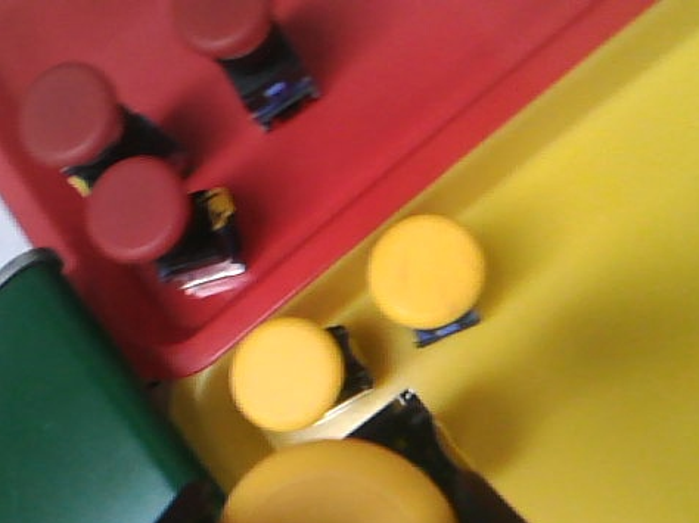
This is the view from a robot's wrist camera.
Input: Would nudging the red button at column 137, row 205 leftward in the camera's view give it more room from the yellow button at column 425, row 264?
Output: Yes
Input: Nudge the yellow button at column 425, row 264 a little rightward in the picture: are the red button at column 137, row 205 and the yellow button at column 425, row 264 then closer together or further apart?
Output: Further apart
